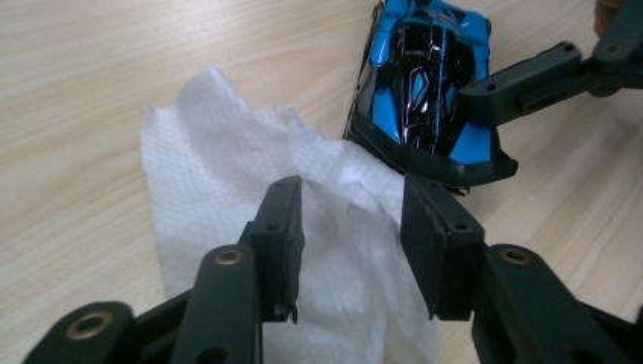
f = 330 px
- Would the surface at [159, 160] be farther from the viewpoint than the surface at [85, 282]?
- Yes.
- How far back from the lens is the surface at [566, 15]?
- Maybe 0.259 m.
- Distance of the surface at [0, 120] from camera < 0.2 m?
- Yes.
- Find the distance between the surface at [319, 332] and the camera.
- I'd estimate 0.102 m.
